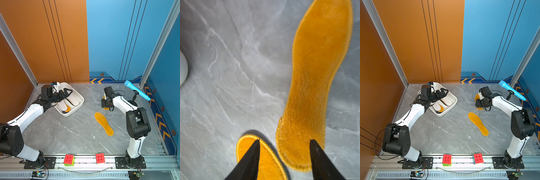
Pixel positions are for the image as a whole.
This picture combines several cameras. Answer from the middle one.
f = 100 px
Lateral offset direction of the long insole at pixel x=318, y=70 relative to the TCP: left or right? -> right
Forward gap along the tool axis between gripper tips and the long insole at pixel x=318, y=70? Roughly is fine. Say it as you would aloud. -> eighty-four millimetres
Which way, up or down in the wrist camera picture, should the jaws move so they point straight at the long insole at pixel x=318, y=70? -> up
